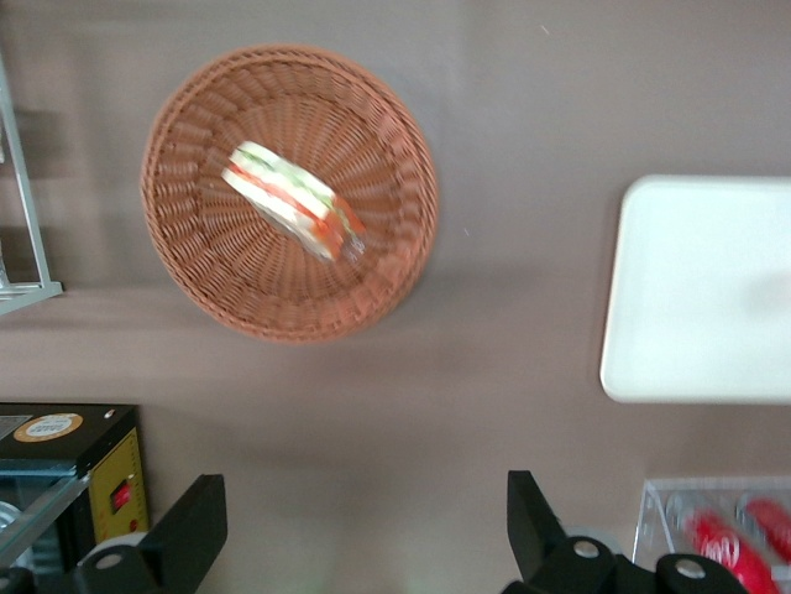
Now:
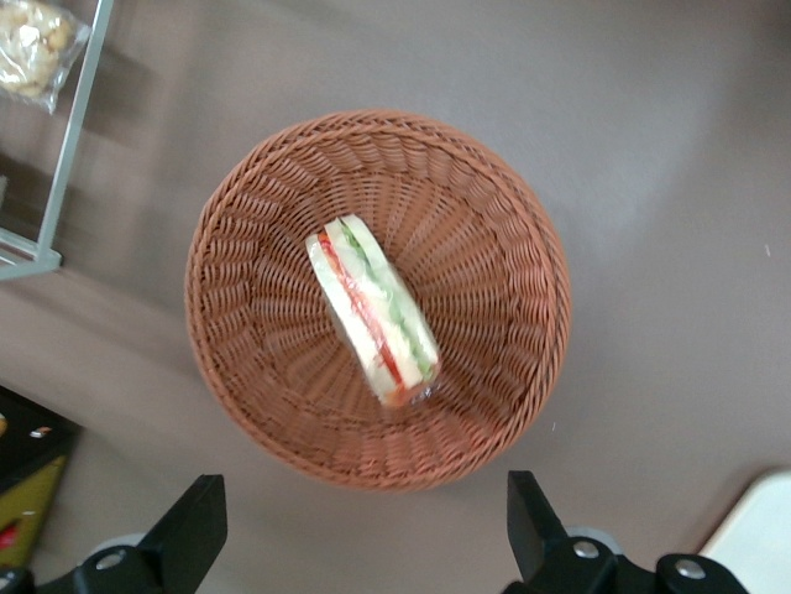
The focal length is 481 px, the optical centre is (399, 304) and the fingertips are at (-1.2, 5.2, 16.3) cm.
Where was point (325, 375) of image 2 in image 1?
[287, 271]
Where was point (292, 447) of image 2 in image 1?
[285, 328]
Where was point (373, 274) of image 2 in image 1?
[272, 167]
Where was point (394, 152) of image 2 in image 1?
[251, 83]
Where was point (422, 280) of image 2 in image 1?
[317, 166]
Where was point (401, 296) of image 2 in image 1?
[297, 172]
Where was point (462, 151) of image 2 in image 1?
[291, 56]
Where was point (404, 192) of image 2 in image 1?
[275, 111]
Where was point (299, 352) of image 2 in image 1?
[261, 263]
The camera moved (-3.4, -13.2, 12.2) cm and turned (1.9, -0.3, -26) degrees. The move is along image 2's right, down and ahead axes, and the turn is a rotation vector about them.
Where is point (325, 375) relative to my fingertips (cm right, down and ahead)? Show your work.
Match in image 1: (287, 271)
Lens distortion: small
Without the rotation = (287, 271) rotated by (-1.9, 0.3, 26) degrees = (312, 242)
Parallax in y = 242 - 375 = -133 px
Pixels from centre = 242 - 304 = -62 px
Depth = (focal length · move down - pixels from centre · move ahead) / parallax = (481 · (-13.2) - (-62) · 12.2) / (-133) = (-6349.2 - (-756.4)) / (-133) = -5592.8 / (-133) = 42.1 cm
Right of the camera = (x - centre x) · depth / focal length = (325 - 399) · 42.1 / 481 = -6.5 cm
Down from the camera = (y - centre y) · depth / focal length = (375 - 304) · 42.1 / 481 = 6.2 cm
From the fingertips = (right, down, depth) - fingertips = (-6.5, 6.2, 42.1) - (-1.2, 5.2, 16.3) = (-5.3, 1.0, 25.8) cm
Between the fingers? no
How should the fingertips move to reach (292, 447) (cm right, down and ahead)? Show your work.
Match in image 1: (285, 328)
Lens distortion: small
Without the rotation = (285, 328) rotated by (-1.9, 0.3, 26) degrees = (285, 292)
Parallax in y = 292 - 447 = -155 px
Pixels from centre = 292 - 304 = -12 px
Depth = (focal length · move down - pixels from centre · move ahead) / parallax = (481 · (-13.2) - (-12) · 12.2) / (-155) = (-6349.2 - (-146.4)) / (-155) = -6202.8 / (-155) = 40.0 cm
Right of the camera = (x - centre x) · depth / focal length = (292 - 399) · 40.0 / 481 = -8.9 cm
Down from the camera = (y - centre y) · depth / focal length = (447 - 304) · 40.0 / 481 = 11.9 cm
From the fingertips = (right, down, depth) - fingertips = (-8.9, 11.9, 40.0) - (-1.2, 5.2, 16.3) = (-7.7, 6.7, 23.7) cm
Between the fingers? no
